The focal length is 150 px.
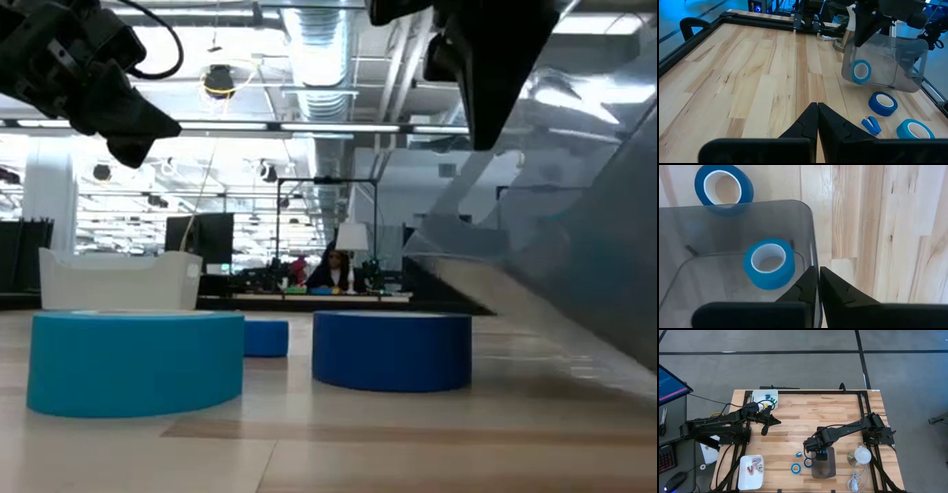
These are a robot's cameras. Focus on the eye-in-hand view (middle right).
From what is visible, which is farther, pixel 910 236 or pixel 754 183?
pixel 910 236

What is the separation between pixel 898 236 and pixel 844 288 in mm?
228

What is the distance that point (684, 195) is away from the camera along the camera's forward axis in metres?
0.197

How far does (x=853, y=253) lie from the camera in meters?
0.248

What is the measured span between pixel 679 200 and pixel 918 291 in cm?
42.5

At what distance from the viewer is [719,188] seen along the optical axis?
0.653 ft

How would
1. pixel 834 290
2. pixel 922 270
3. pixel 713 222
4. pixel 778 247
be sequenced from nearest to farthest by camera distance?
pixel 834 290
pixel 778 247
pixel 713 222
pixel 922 270

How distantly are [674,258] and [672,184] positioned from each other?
0.336ft

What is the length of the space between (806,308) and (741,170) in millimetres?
212

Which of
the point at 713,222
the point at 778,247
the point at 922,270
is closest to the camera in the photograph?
the point at 778,247

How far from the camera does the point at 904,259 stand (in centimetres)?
26.1

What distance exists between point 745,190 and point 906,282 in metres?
0.312

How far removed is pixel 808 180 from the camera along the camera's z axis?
0.208 metres

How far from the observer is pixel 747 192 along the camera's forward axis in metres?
0.187

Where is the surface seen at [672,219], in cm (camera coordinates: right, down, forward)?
(-17.8, -3.6, 20.2)

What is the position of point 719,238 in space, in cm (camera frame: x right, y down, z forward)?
(-12.0, -1.1, 21.4)

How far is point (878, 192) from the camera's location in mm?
223

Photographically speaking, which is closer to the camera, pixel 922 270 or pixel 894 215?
pixel 894 215

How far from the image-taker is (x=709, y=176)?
0.174 meters

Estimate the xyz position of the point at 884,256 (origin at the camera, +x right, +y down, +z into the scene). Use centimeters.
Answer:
(13.9, 1.8, 25.6)

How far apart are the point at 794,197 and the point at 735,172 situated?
7.9cm

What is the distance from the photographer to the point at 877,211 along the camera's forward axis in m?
0.231

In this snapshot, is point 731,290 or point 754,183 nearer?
point 754,183
